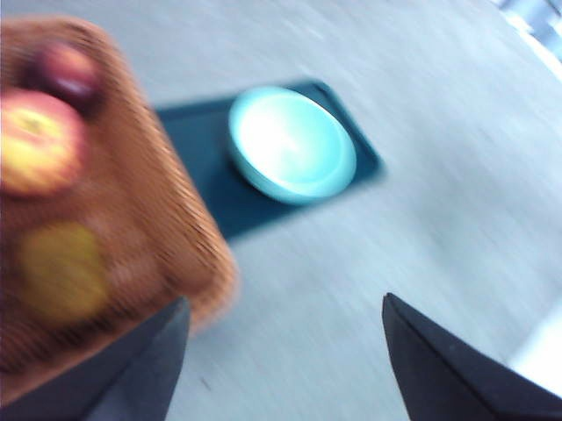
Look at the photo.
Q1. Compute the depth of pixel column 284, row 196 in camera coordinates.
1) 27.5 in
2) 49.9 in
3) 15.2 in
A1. 3

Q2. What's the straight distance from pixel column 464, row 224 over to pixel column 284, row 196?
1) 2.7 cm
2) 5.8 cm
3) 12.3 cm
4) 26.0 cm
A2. 4

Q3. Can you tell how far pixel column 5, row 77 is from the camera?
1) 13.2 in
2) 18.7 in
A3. 1

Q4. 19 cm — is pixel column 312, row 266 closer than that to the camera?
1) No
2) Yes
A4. 1

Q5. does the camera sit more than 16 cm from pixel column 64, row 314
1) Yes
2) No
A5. 1

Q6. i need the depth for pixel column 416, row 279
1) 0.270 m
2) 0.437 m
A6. 2

